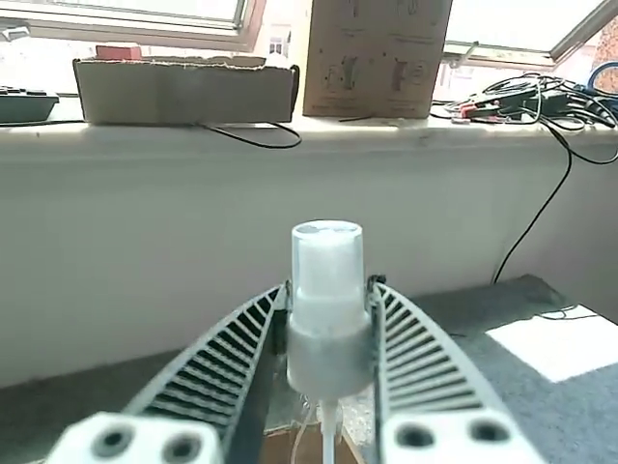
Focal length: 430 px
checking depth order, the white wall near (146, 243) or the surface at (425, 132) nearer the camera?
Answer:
The white wall near (146, 243).
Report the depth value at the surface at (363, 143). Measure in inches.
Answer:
About 19.4 in.
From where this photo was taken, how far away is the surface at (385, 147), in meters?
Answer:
About 0.510 m.
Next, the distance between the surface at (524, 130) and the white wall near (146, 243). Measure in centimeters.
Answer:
About 51.0 cm.
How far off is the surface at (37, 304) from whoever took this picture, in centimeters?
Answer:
About 42.8 cm.
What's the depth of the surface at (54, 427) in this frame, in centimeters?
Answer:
About 40.6 cm.
